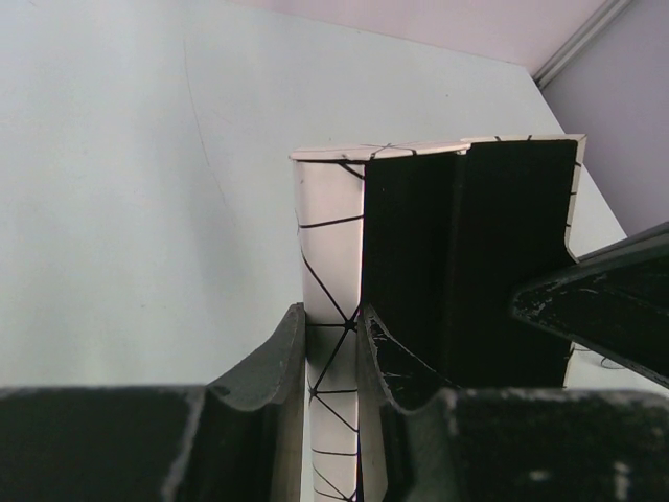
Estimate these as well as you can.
Distance of the spot at (414, 16) from the lens? I need it in mm. Answer: approximately 655 millimetres
What depth does the camera see the spot at (236, 429) at? I need it in mm. Answer: approximately 44 millimetres
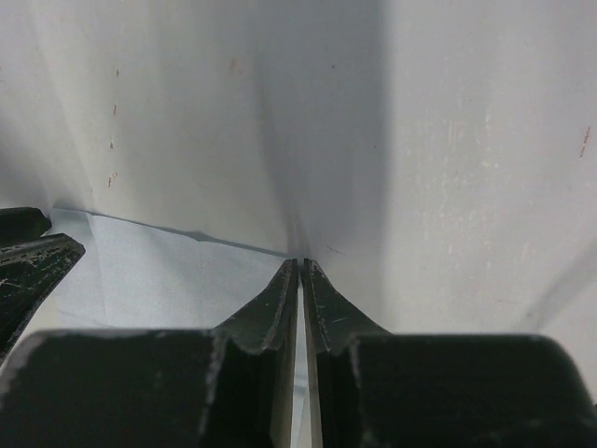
Distance of the spot at (375, 68) from the lens? I need it in mm. Answer: approximately 123 millimetres
What depth does the camera see the spot at (271, 257) at? I need it in mm. Answer: approximately 155 millimetres
